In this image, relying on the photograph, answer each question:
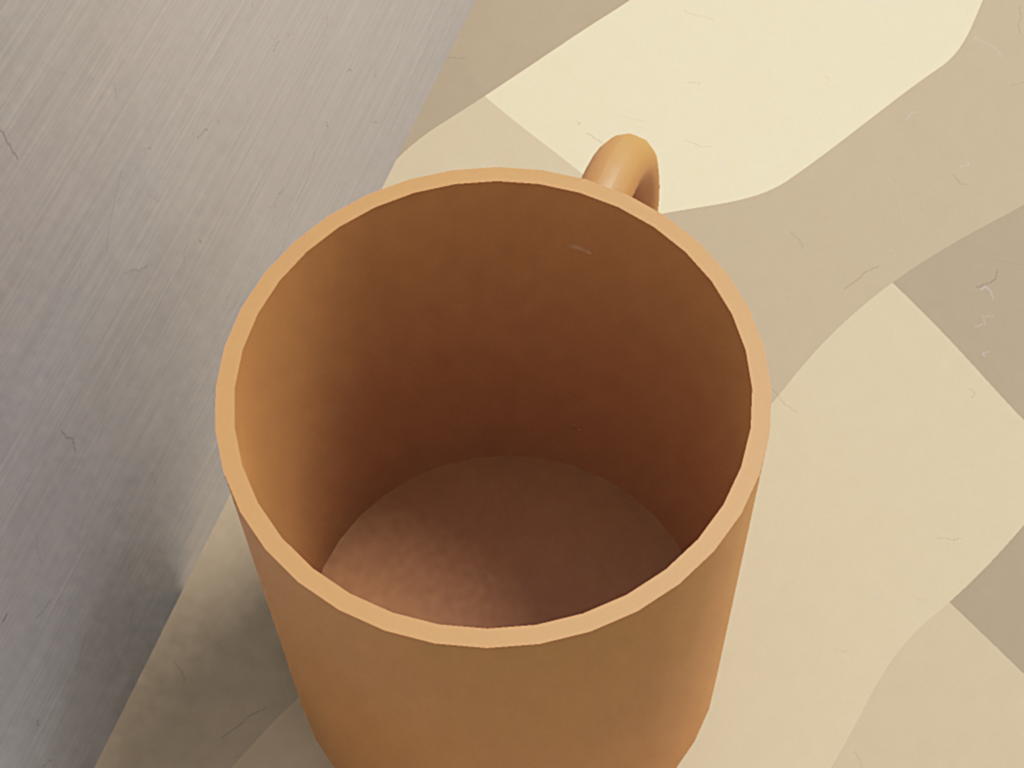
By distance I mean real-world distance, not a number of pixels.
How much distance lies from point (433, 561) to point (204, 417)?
0.187 feet

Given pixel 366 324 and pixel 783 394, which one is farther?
pixel 783 394

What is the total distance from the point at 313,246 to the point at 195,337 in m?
0.055

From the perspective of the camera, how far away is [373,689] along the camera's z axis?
28.8cm

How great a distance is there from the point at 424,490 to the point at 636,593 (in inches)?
4.96

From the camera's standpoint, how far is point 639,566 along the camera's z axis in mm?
374

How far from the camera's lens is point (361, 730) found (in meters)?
0.312

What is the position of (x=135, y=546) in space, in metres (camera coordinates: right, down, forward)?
(-0.073, 0.031, 0.345)

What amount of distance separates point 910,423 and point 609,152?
11.2 centimetres

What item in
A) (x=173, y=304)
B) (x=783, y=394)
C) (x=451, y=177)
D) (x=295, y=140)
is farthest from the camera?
(x=783, y=394)

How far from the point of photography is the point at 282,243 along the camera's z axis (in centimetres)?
37.5

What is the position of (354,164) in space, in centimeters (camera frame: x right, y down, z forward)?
(-3.6, -5.0, 40.6)

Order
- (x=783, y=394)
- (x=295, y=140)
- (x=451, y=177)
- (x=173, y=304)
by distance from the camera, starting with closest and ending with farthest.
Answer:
(x=451, y=177) → (x=173, y=304) → (x=295, y=140) → (x=783, y=394)

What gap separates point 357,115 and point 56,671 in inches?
5.61

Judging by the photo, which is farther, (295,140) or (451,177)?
(295,140)

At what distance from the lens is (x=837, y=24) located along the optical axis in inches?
17.94

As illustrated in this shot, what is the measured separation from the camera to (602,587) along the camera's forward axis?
37.2cm

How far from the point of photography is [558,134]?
439 millimetres

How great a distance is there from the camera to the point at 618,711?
11.70 inches

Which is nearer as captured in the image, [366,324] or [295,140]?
[366,324]

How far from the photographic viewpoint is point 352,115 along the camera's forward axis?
39.4cm

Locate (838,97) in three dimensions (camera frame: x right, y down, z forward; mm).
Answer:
(81, -71, 443)
